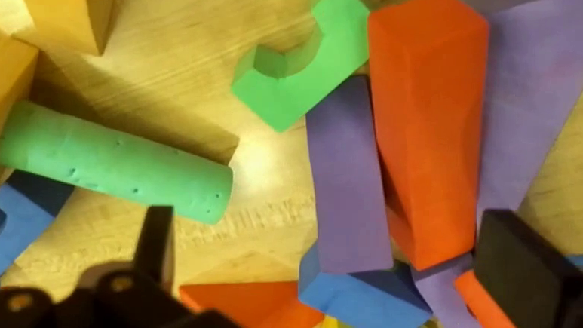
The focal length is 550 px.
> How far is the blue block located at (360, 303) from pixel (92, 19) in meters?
0.223 m
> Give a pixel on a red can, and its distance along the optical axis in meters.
Can't see any red can
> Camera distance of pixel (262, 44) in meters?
0.302 m
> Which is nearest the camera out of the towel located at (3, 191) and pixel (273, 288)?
Not found
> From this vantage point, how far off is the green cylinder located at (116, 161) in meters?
0.295 m
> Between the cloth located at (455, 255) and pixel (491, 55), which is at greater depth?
Not in the image
